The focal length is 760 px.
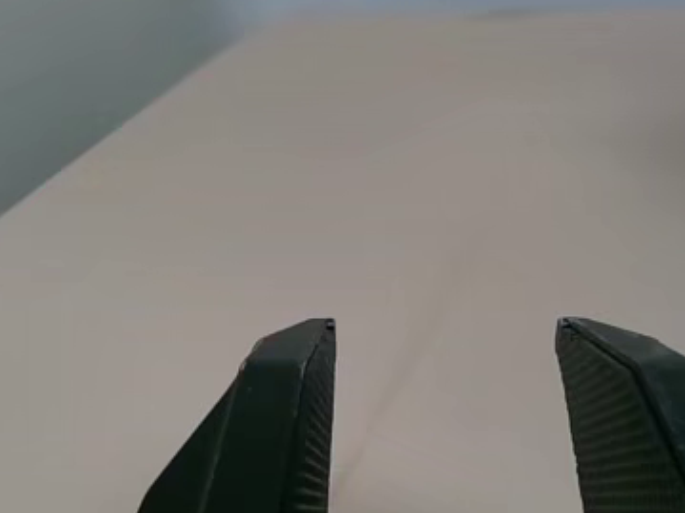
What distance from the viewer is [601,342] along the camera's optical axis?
0.085 m

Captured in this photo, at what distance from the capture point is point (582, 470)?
0.299ft

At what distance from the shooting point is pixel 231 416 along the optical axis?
0.071m

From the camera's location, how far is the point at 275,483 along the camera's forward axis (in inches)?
2.52

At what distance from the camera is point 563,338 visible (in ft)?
0.327

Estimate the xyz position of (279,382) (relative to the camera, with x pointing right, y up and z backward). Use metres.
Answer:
(-0.006, -0.013, -0.075)

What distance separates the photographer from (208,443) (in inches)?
2.74

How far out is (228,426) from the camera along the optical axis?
7.1cm

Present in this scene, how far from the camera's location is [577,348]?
0.093 metres

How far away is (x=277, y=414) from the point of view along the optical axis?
7.1cm
